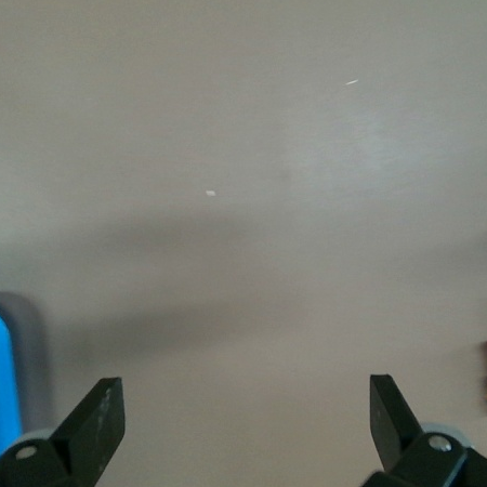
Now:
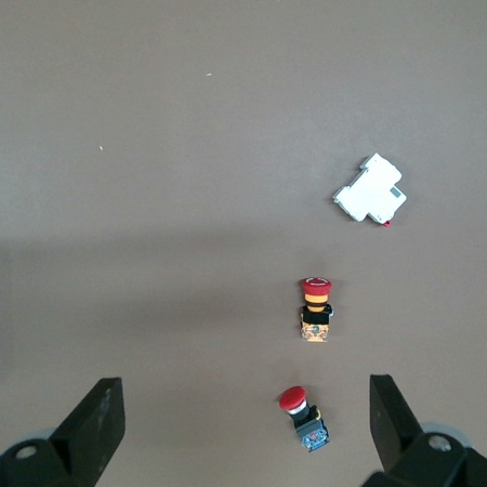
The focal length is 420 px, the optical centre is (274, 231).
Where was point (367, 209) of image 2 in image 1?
out of view
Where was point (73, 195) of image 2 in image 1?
[174, 261]
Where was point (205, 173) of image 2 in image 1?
[353, 215]
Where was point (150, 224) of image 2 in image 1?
[284, 290]
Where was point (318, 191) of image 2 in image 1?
out of view
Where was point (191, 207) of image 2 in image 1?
[337, 262]
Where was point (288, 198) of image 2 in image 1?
[462, 238]
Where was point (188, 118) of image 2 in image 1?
[327, 143]
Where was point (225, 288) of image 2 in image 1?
[387, 363]
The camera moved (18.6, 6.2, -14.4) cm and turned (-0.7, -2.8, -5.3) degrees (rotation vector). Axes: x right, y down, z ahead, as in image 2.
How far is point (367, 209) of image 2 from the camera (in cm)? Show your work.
In image 1: out of view, so can't triangulate
Estimated depth ~ 51.1 cm
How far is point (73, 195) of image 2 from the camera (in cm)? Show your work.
In image 1: (174, 261)
Lens distortion: small
With the camera's turn undone = (174, 261) rotated by (0.7, 2.8, 5.3) degrees = (193, 247)
Disparity in x = 193 - 73 = 120 px
Pixels from centre = 193 - 274 = -81 px
Depth = (focal length * move right - pixels from centre * move ahead) / disparity = (420 * 18.6 - (-81) * (-14.4)) / 120 = (7812 - 1166.4) / 120 = 6645.6 / 120 = 55.4 cm
